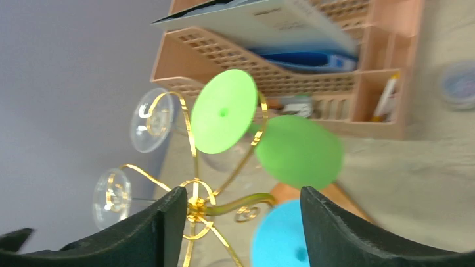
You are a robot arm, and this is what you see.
is the gripper right of the peach perforated organizer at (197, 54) yes
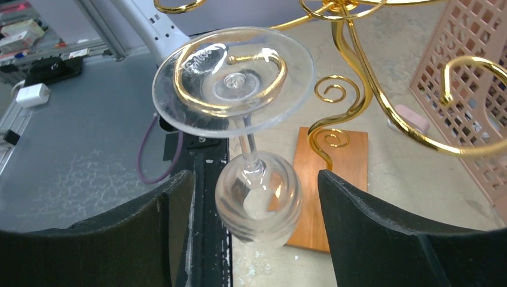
is the gripper right of the peach perforated organizer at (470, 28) no
